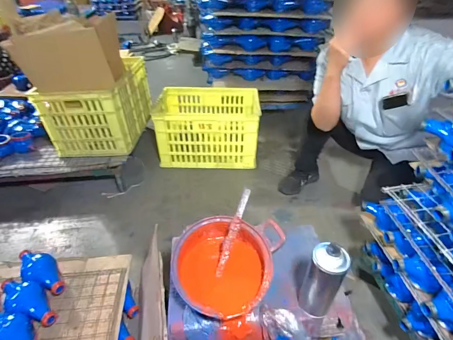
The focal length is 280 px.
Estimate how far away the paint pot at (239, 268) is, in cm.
58.6
